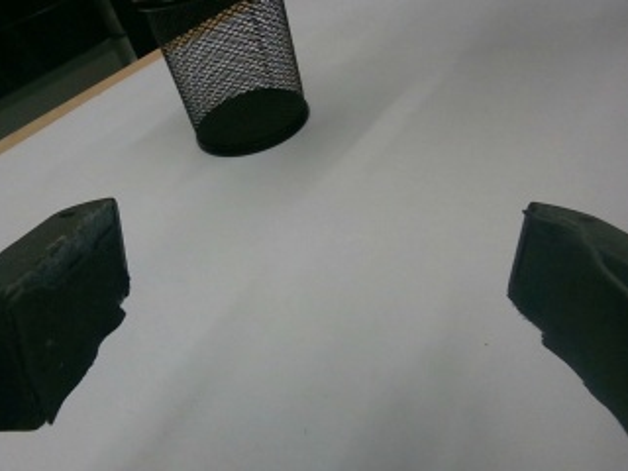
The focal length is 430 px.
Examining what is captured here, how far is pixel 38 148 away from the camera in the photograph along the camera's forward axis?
353 millimetres

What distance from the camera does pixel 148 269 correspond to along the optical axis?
21.3 centimetres

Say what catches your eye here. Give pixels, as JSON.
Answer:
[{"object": "mesh cup", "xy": [230, 75]}]

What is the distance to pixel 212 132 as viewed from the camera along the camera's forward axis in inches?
11.06

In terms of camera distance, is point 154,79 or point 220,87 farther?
point 154,79

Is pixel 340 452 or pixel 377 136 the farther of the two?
pixel 377 136

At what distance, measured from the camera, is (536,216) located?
0.086 metres

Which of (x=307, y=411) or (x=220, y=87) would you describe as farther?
(x=220, y=87)

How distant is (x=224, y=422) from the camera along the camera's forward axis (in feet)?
0.482

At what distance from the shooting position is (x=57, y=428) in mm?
155

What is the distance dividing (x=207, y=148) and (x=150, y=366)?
6.38 inches

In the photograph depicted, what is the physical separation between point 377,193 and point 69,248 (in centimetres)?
17.2

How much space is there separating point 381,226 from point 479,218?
0.144 ft

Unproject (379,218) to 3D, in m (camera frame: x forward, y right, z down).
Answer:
(0.210, 0.032, -0.008)

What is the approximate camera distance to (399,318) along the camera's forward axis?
167mm

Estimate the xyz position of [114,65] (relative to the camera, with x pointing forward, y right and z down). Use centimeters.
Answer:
(171.9, -83.5, -71.2)

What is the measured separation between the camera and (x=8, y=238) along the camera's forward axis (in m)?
0.259

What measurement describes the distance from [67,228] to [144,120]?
30.7 centimetres
